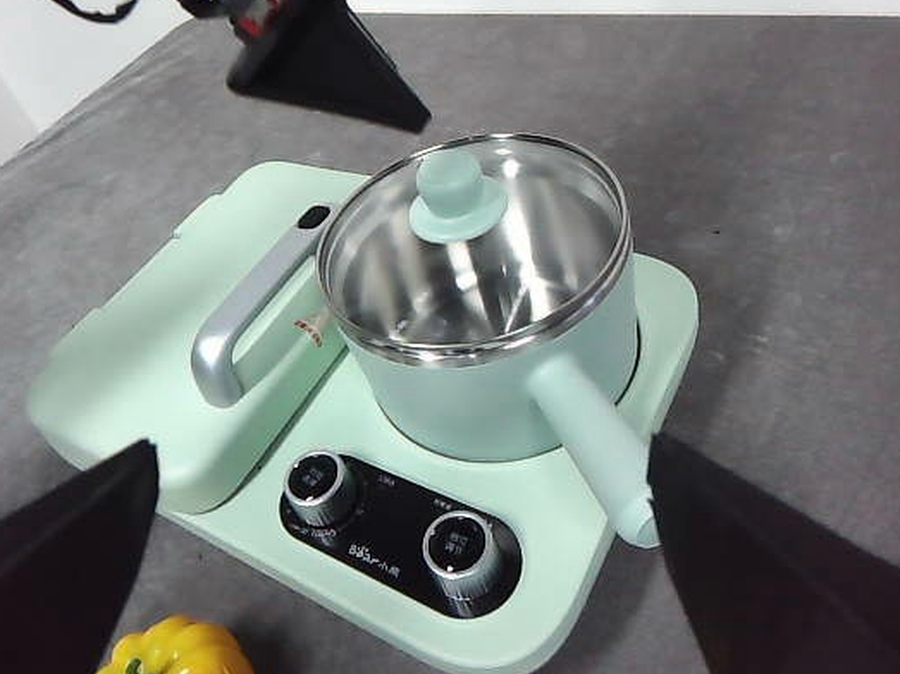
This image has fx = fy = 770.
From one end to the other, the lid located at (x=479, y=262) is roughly 15 centimetres.
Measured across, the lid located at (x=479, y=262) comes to 10 centimetres.
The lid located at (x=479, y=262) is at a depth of 36 centimetres.
